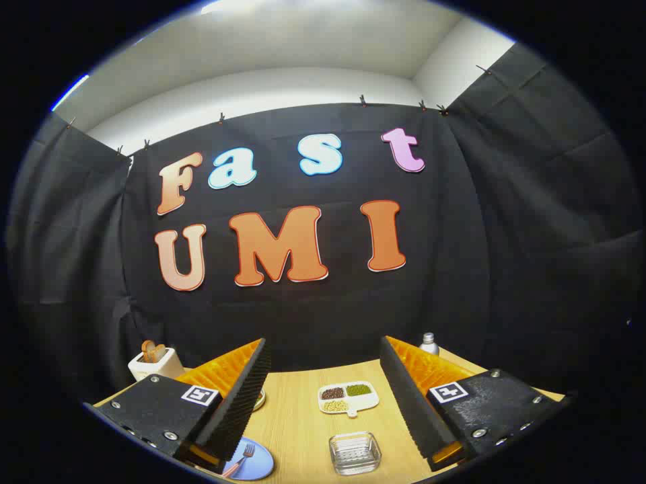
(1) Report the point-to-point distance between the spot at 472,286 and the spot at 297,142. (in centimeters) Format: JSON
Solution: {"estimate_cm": 100.1}
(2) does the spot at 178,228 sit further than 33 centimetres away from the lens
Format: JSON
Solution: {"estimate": true}
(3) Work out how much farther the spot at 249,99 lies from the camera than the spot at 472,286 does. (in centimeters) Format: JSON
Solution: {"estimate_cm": 12.4}
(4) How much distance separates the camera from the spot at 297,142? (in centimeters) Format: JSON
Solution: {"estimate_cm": 82.2}
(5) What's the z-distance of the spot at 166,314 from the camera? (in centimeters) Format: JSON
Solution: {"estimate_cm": 75.8}
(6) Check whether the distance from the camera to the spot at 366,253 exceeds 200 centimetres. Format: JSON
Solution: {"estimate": false}
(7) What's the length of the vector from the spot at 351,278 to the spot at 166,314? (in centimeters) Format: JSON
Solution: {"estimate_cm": 83.8}
